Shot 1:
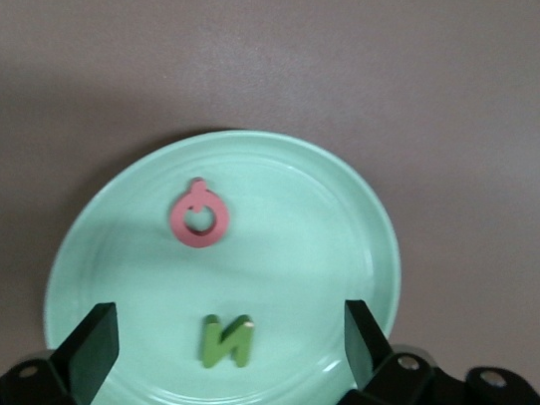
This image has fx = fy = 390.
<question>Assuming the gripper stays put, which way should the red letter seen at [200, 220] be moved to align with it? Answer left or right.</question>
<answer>right</answer>
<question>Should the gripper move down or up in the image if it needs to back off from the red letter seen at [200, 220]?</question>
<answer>down</answer>
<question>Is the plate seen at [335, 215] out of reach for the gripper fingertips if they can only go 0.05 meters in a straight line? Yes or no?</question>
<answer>Yes</answer>
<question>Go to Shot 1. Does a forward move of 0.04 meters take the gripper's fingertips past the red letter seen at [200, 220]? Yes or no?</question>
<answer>No</answer>
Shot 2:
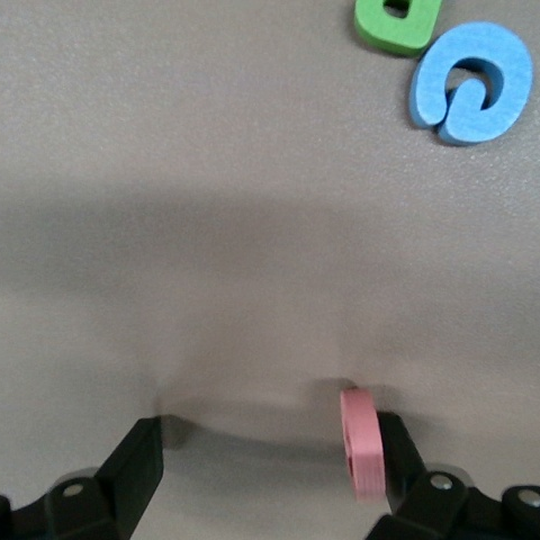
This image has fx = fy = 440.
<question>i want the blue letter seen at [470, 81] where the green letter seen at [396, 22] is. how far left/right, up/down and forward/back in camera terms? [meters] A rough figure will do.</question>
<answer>left by 0.02, then up by 0.02, then back by 0.00</answer>
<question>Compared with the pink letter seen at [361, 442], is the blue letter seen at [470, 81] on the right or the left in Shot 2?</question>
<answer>right</answer>
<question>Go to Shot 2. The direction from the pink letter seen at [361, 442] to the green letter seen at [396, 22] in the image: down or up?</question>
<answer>up</answer>
